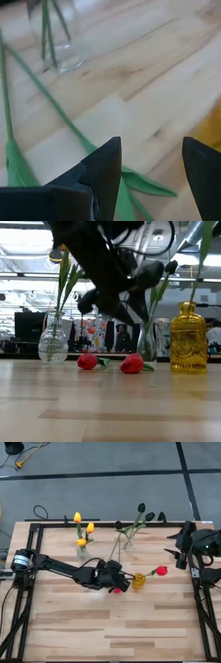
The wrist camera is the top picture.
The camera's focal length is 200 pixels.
Query: What direction, left or right, puts the gripper in line with the stem @ (49, 97)?
Result: left
Query: Would the gripper still be short of the stem @ (49, 97) after advancing 20 cm in the direction it points?
Result: No.
